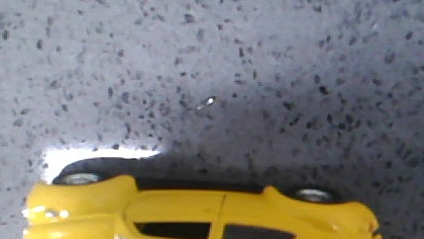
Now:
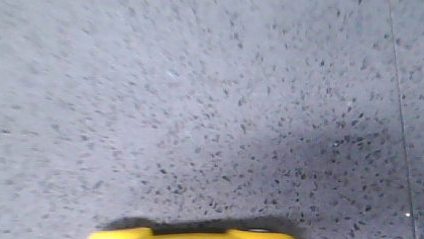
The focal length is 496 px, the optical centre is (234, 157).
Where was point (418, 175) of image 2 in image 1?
out of view
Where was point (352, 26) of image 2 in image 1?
out of view
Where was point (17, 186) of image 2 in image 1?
[69, 92]
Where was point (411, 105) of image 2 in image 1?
out of view
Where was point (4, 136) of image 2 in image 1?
[43, 0]
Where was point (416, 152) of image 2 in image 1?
out of view
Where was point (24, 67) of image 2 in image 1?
out of view
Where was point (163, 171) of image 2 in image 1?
[323, 89]
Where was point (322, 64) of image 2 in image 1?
out of view
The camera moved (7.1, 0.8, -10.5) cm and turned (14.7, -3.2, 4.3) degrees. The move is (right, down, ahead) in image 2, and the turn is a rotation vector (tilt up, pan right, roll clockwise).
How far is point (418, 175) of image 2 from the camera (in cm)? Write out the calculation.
In image 1: out of view, so can't triangulate
Depth ≈ 23.8 cm
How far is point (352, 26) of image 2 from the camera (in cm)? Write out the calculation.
In image 1: out of view, so can't triangulate
Depth ≈ 24.4 cm
